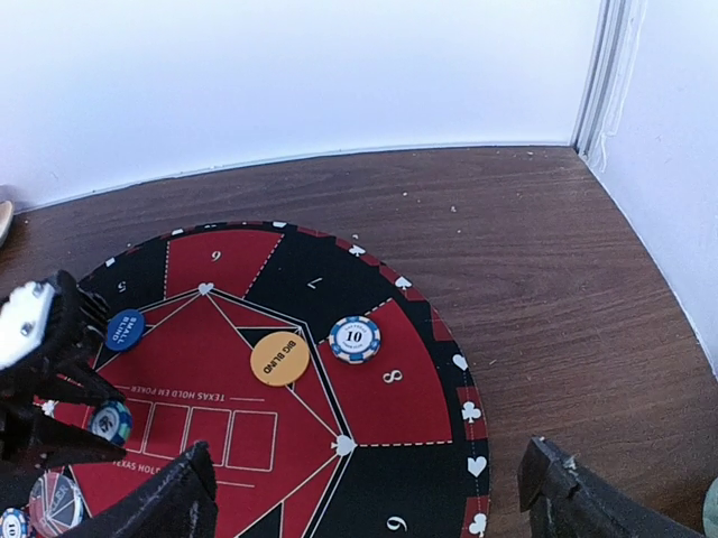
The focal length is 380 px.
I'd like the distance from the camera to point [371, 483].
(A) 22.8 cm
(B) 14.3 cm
(A) 22.8 cm
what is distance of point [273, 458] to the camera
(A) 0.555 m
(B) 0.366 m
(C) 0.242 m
(C) 0.242 m
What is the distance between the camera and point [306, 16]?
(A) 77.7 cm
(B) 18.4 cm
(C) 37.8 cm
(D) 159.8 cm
(C) 37.8 cm
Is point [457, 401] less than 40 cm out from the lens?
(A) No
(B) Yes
(B) Yes
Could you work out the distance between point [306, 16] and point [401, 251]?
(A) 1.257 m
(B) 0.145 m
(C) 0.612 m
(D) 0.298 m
(D) 0.298 m
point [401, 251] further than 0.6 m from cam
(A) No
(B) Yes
(A) No
